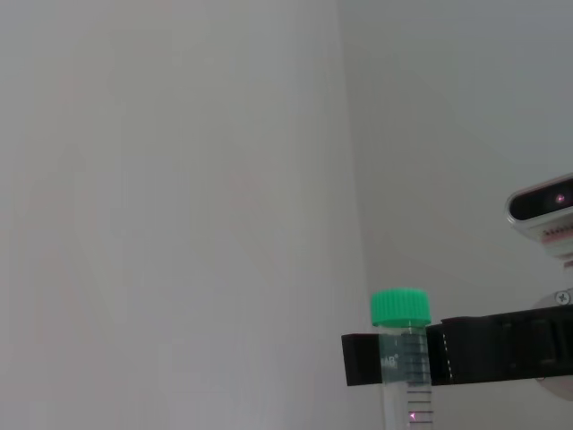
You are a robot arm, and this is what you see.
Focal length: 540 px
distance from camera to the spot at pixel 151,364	23.6 inches
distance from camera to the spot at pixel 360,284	38.0 inches
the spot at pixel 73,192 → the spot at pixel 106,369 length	7.2 inches
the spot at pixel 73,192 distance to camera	22.3 inches
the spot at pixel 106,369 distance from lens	21.8 inches
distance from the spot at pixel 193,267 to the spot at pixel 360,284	15.2 inches
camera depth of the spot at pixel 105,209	23.2 inches
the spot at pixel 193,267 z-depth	26.7 inches
